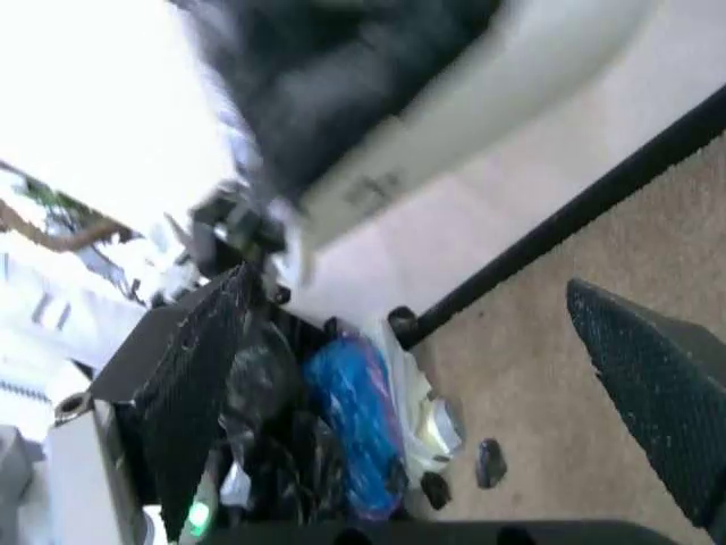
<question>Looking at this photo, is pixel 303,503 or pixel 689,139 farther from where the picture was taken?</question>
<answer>pixel 303,503</answer>
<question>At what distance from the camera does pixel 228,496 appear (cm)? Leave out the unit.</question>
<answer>70.6</answer>
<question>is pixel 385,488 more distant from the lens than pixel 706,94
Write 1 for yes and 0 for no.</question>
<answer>1</answer>
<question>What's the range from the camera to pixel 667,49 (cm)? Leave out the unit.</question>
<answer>43.5</answer>
